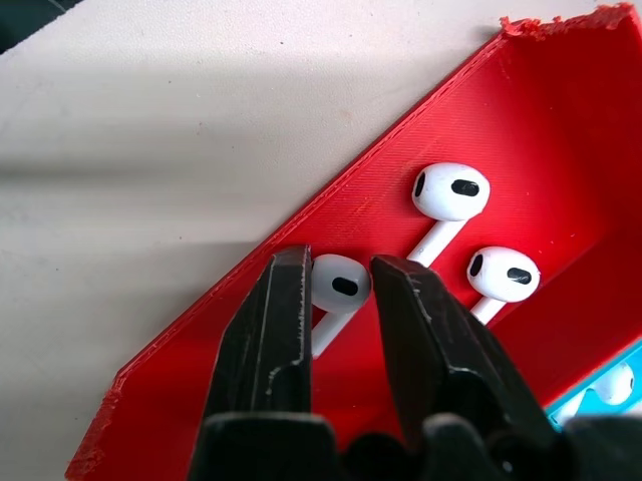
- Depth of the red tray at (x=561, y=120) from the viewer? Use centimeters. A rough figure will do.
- Roughly 10 centimetres from the viewpoint.
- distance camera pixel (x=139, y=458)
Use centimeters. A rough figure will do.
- Its depth is about 10 centimetres.
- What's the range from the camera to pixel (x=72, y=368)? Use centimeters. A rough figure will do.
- I'd say 11 centimetres.
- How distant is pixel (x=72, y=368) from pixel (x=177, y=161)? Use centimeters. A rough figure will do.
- Roughly 7 centimetres.
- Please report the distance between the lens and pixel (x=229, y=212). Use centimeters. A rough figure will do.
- About 11 centimetres.
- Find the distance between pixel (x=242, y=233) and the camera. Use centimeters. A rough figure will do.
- 11 centimetres, roughly.
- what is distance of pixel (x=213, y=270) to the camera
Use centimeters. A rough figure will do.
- Depth: 11 centimetres.
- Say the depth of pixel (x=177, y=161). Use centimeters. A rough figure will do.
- Somewhere near 10 centimetres.
